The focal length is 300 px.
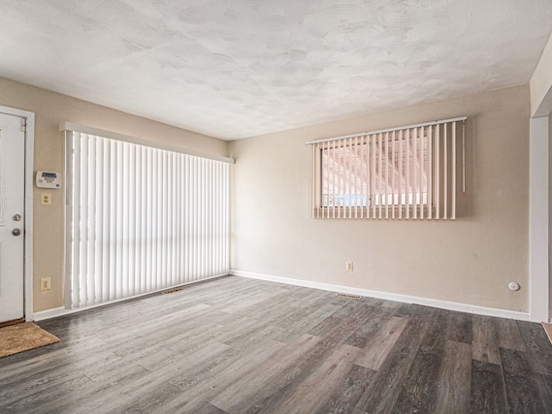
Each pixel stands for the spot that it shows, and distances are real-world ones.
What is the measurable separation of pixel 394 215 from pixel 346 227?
0.69 meters

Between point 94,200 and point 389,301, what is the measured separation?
393 cm

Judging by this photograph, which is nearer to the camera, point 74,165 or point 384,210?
point 74,165

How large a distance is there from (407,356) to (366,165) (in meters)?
2.48

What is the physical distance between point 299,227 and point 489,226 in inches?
96.6

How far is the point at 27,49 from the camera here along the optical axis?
2.44 m

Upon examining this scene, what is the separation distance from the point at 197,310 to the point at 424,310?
266cm

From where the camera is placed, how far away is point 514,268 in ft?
11.0

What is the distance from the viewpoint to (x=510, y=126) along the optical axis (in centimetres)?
339

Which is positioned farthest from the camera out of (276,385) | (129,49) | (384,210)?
(384,210)

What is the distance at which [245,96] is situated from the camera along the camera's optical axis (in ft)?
11.6

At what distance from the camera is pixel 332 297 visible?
4150 millimetres

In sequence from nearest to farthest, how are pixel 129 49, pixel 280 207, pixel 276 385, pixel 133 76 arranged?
1. pixel 276 385
2. pixel 129 49
3. pixel 133 76
4. pixel 280 207

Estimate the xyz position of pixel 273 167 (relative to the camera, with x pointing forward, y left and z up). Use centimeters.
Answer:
(515, 6, 68)

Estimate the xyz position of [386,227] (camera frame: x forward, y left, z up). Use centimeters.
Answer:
(410, -147, -27)

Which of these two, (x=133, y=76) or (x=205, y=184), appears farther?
(x=205, y=184)

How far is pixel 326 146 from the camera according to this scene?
462 centimetres

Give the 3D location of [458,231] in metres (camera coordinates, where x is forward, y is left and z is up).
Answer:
(3.65, -2.15, -0.29)

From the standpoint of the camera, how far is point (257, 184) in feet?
17.5

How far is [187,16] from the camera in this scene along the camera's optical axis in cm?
207

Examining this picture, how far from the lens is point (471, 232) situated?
3579 millimetres

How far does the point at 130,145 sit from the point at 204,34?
7.40 feet

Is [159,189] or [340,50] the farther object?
[159,189]
